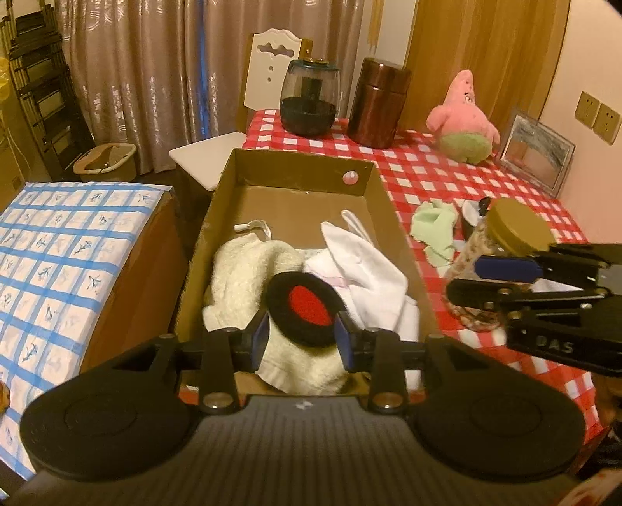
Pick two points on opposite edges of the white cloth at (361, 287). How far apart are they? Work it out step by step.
True span ≈ 5.6 cm
Edge pixels: (344, 302), (391, 263)
Apparent span = √((391 - 344)² + (302 - 263)²) = 61 px
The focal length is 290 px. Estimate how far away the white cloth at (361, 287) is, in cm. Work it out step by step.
Depth = focal length · true span / apparent span = 290 · 5.6 / 61 = 26.6 cm
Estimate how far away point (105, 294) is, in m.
0.592
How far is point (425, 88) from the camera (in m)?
0.645
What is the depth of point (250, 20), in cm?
114.0
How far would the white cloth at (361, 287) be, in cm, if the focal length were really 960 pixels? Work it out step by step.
Depth = focal length · true span / apparent span = 960 · 5.6 / 61 = 88.1 cm
